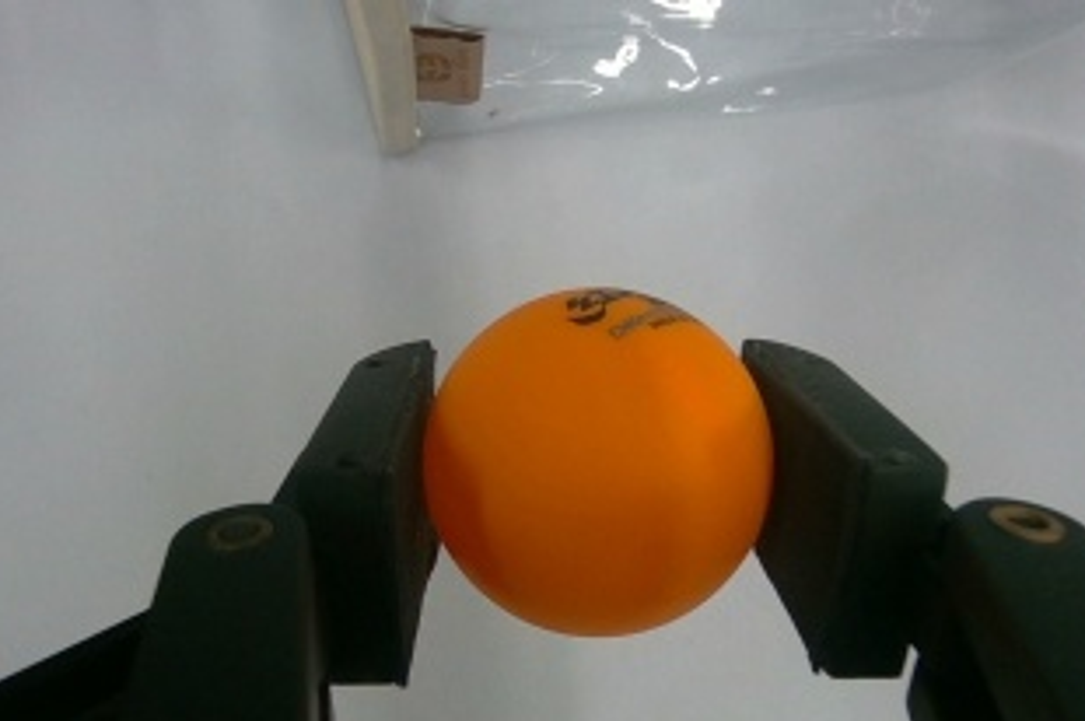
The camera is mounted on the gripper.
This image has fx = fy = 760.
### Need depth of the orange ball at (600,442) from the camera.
approx. 3 in

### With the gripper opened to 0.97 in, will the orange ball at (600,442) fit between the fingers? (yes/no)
no

